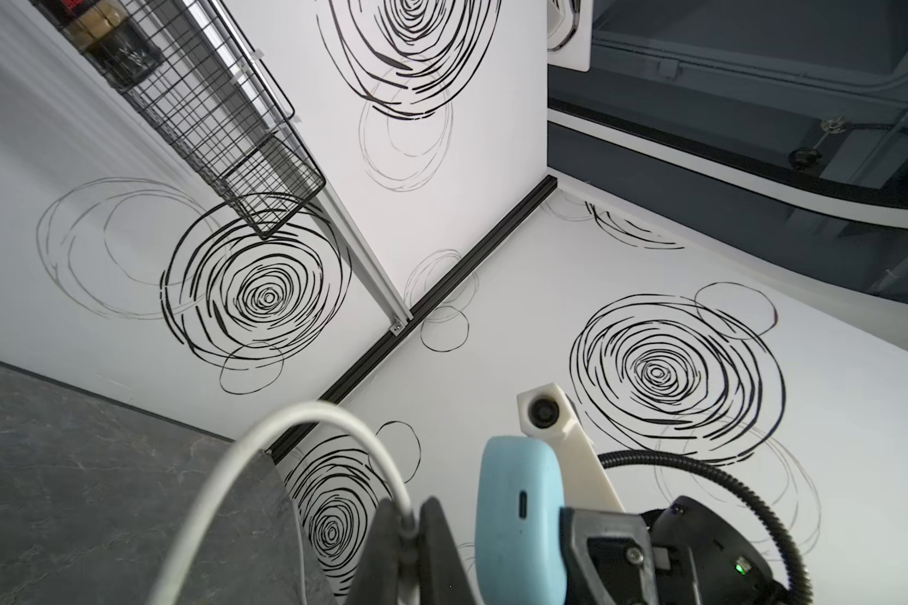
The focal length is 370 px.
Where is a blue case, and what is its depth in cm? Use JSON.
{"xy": [520, 569], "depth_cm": 12.5}
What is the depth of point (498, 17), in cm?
60.7
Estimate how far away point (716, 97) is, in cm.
186.2
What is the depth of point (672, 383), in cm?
66.1
